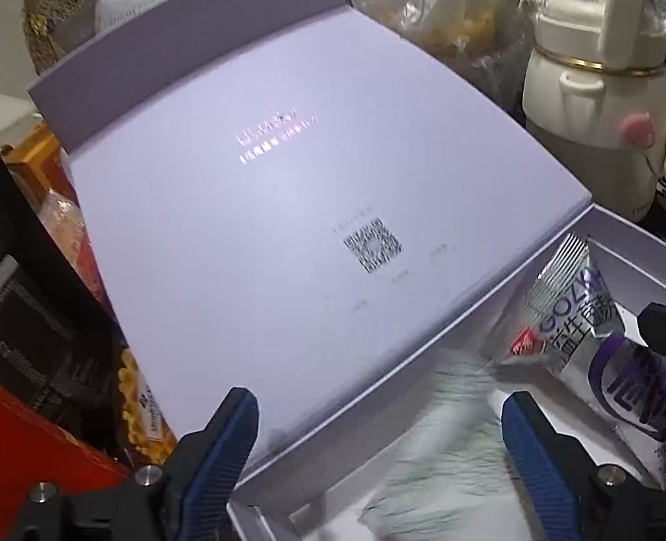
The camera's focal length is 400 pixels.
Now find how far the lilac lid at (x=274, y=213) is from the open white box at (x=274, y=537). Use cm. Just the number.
14
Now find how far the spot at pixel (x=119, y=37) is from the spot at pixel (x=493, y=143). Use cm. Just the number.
23
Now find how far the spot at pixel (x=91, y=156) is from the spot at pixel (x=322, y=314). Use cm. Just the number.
18
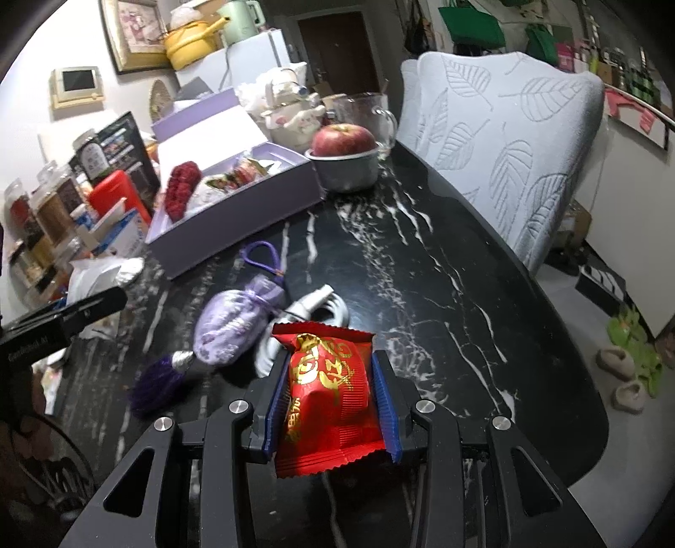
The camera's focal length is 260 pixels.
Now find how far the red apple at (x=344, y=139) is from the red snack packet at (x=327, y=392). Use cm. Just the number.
27
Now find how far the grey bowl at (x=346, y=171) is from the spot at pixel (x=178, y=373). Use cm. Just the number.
27
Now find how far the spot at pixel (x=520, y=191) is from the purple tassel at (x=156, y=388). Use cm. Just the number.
48
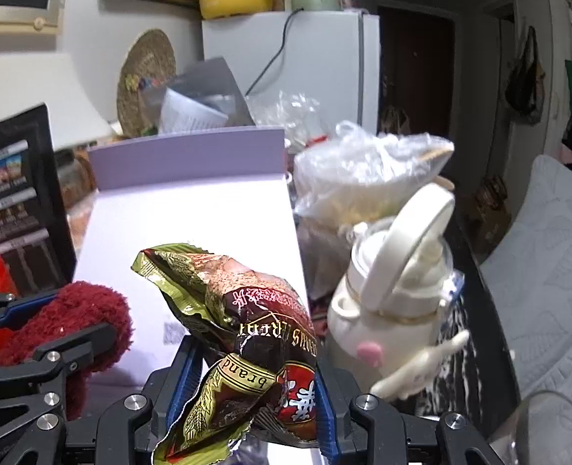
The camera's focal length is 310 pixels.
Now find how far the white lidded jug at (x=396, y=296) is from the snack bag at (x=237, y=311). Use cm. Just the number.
14
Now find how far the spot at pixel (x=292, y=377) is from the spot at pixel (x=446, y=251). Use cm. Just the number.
17
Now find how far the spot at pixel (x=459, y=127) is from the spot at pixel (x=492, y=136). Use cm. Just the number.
72
